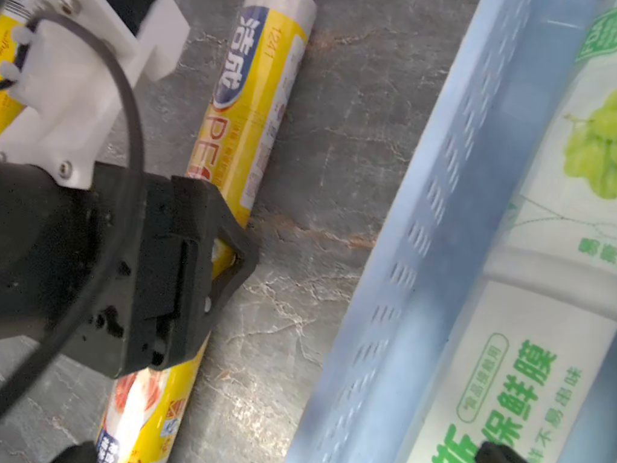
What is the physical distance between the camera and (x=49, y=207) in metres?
0.126

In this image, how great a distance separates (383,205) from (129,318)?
13.4 cm

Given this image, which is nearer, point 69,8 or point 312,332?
point 69,8

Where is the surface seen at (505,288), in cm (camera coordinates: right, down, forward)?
(7.0, 1.9, 15.1)

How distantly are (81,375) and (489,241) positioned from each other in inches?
10.02

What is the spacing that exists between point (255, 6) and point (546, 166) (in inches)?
6.08

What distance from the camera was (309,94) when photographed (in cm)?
23.7

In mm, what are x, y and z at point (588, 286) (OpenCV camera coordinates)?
(92, 17, 141)

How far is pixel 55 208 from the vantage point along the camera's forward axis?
0.128 metres

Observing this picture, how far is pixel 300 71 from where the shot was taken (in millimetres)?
241

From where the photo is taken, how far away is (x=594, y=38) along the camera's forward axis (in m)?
0.160

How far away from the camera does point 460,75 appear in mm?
130

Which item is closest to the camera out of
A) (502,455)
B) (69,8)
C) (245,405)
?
(502,455)

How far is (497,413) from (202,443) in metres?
0.158

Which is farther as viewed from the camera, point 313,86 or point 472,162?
point 313,86

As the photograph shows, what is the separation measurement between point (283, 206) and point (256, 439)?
0.390 feet

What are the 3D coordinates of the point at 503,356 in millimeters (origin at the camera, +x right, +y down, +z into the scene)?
(66, 40, 144)

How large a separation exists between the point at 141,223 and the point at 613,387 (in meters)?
0.192

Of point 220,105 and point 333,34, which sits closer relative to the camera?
point 220,105

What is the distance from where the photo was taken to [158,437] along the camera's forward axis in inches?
7.92

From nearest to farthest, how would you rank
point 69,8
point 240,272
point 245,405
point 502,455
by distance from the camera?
point 502,455, point 69,8, point 240,272, point 245,405

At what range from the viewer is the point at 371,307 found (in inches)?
5.06

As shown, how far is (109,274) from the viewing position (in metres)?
0.125
